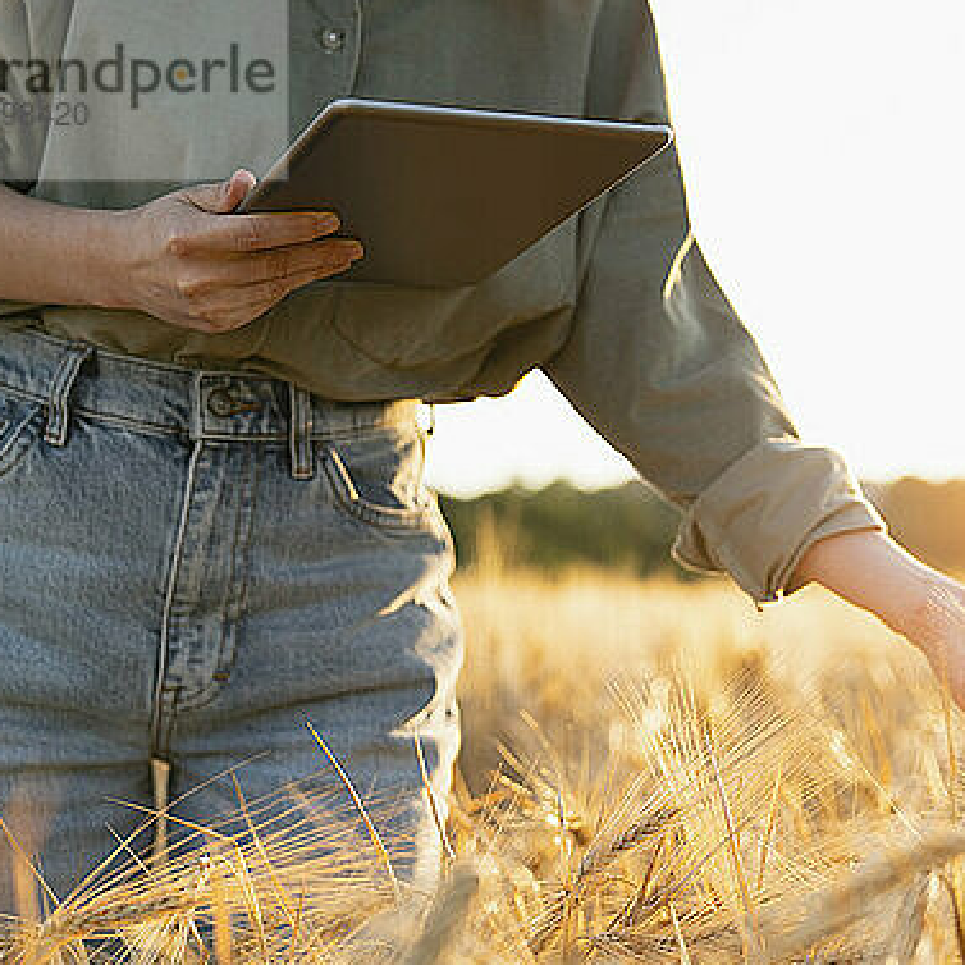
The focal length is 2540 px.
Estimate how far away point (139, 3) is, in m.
1.542
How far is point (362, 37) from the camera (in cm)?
159.9
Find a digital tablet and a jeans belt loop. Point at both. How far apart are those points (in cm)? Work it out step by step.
Digital tablet: at (449, 183), depth ≈ 139.3 cm
Jeans belt loop: at (62, 395), depth ≈ 154.6 cm
Gap in the image plane ≈ 27.2 cm
Depth gap = 154.6 − 139.3 = 15.3 cm
Distance = √(gap in the image plane² + depth gap²) = √(27.2² + 15.3²) = 31.2 cm
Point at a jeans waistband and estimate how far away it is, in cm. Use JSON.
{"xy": [154, 390], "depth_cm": 155.9}
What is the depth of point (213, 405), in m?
1.562
